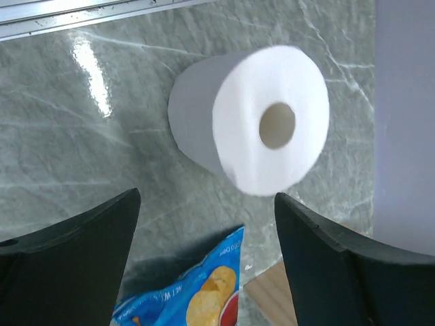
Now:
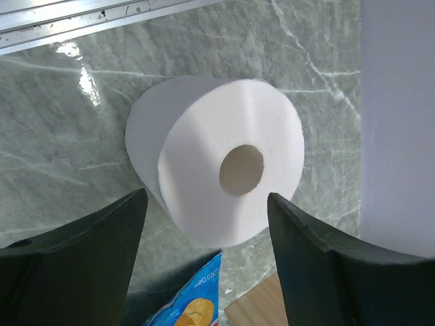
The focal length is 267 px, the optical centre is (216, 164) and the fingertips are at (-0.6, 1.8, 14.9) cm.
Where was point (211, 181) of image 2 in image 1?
[252, 132]
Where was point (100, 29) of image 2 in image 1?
[154, 11]
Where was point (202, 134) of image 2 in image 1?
[248, 88]
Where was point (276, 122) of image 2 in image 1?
[307, 86]
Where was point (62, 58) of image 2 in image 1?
[122, 32]
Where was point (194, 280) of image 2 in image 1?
[220, 248]
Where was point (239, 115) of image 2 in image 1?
[278, 75]
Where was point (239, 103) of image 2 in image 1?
[279, 65]
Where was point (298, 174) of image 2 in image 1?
[322, 140]
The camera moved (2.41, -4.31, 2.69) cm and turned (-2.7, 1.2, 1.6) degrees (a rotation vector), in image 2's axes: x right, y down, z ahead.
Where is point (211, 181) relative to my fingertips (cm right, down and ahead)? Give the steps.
In image 1: (252, 132)
Lens distortion: small
Without the rotation = (252, 132) rotated by (2.7, -1.2, -1.6) degrees = (245, 118)
Parallax in y = 118 − 181 = -63 px
Pixels from centre = 118 − 164 = -46 px
Depth = (focal length × move down − pixels from centre × move ahead) / parallax = (267 × (-4.31) − (-46) × 2.69) / (-63) = (-1150.77 − (-123.74)) / (-63) = -1027.03 / (-63) = 16.3 cm
Right of the camera = (x − centre x) × depth / focal length = (211 − 216) × 16.3 / 267 = -0.3 cm
Down from the camera = (y − centre y) × depth / focal length = (181 − 164) × 16.3 / 267 = 1.0 cm
Offset = (right, down, depth) − fingertips = (-0.3, 1.0, 16.3) − (-0.6, 1.8, 14.9) = (0.3, -0.8, 1.4) cm
Between the fingers? maybe
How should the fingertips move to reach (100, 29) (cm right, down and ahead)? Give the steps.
In image 1: (154, 11)
Lens distortion: small
Without the rotation = (154, 11) rotated by (2.7, -1.2, -1.6) degrees = (142, -5)
Parallax in x = 142 − 100 = 42 px
Pixels from centre = 142 − 216 = -74 px
Depth = (focal length × move right − pixels from centre × move ahead) / parallax = (267 × 2.41 − (-74) × 2.69) / 42 = (643.47 − (-199.06)) / 42 = 842.53 / 42 = 20.1 cm
Right of the camera ≈ -8.8 cm
Down from the camera ≈ -10.4 cm
Offset = (right, down, depth) − fingertips = (-8.8, -10.4, 20.1) − (-0.6, 1.8, 14.9) = (-8.2, -12.2, 5.2) cm
Between the fingers? no
